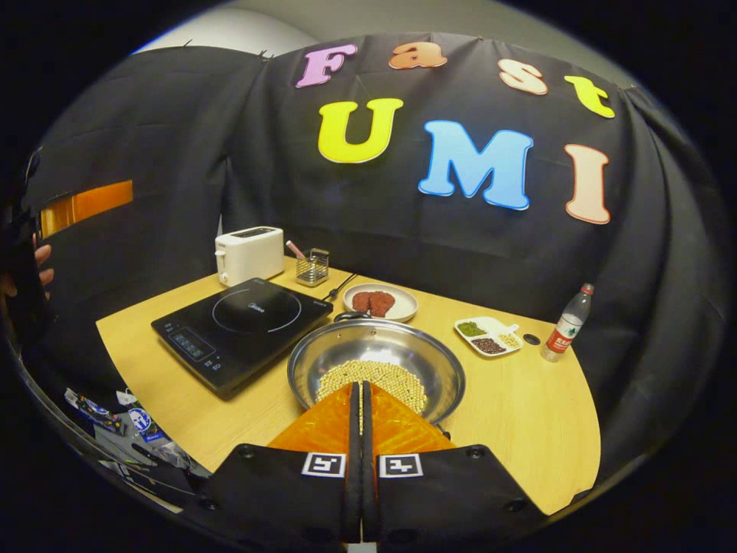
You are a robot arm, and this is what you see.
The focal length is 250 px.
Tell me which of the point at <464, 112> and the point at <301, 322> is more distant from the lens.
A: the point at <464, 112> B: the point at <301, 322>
A: the point at <464, 112>
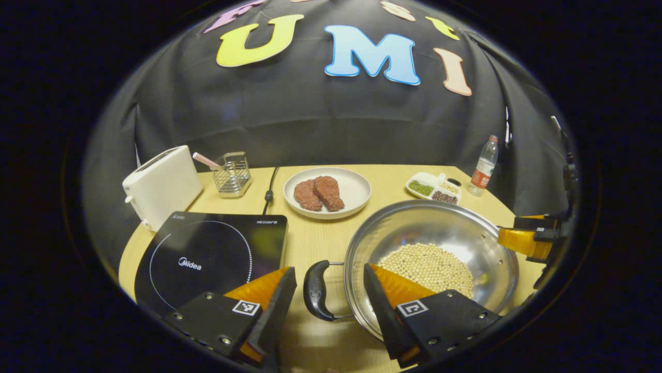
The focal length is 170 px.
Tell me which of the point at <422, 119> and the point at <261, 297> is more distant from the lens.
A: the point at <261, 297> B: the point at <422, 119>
B: the point at <422, 119>
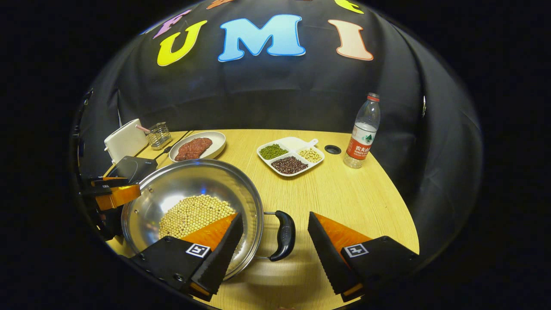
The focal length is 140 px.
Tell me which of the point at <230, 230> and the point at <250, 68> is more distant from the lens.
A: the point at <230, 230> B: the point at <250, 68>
B: the point at <250, 68>
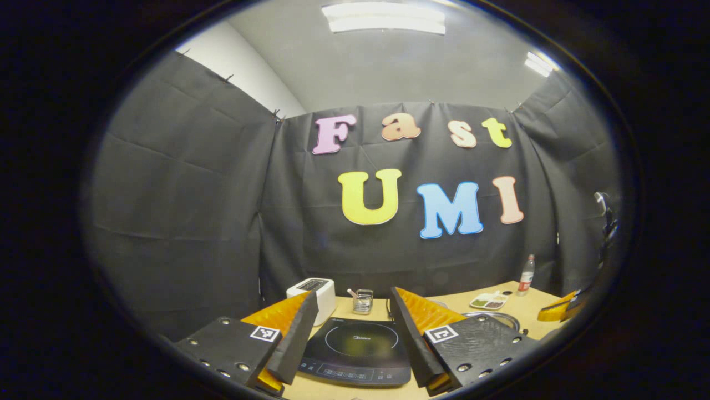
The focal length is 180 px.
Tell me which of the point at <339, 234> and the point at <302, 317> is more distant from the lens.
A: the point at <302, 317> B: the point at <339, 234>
B: the point at <339, 234>
